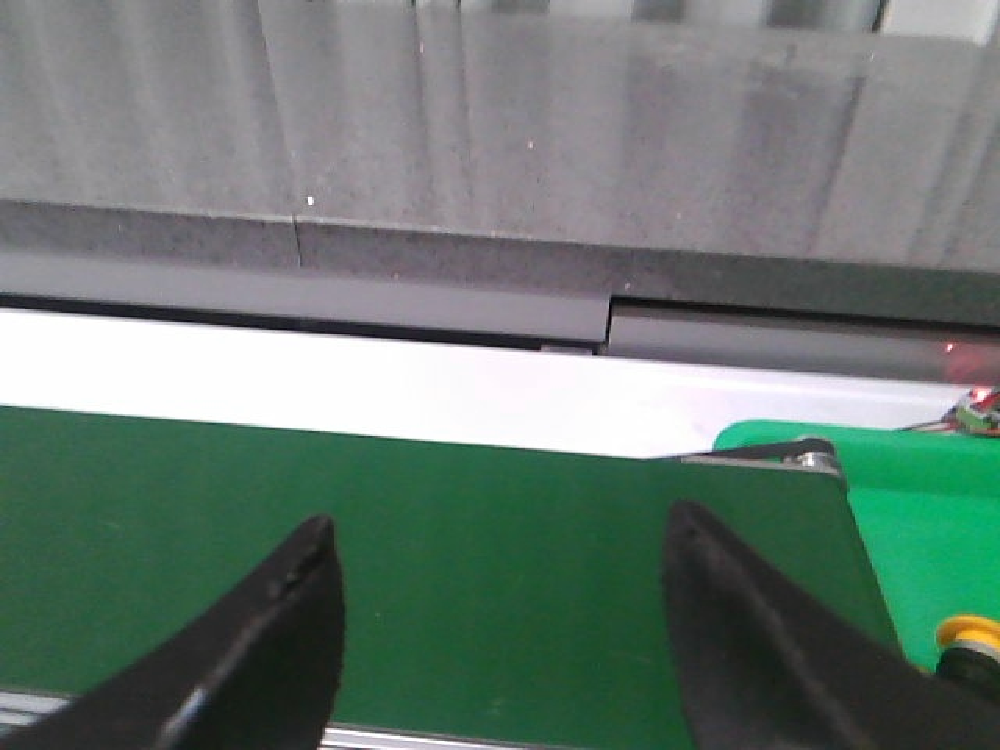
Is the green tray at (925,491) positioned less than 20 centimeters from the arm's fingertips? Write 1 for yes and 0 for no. 0
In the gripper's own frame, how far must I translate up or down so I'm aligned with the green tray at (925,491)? down by 16.6 centimeters
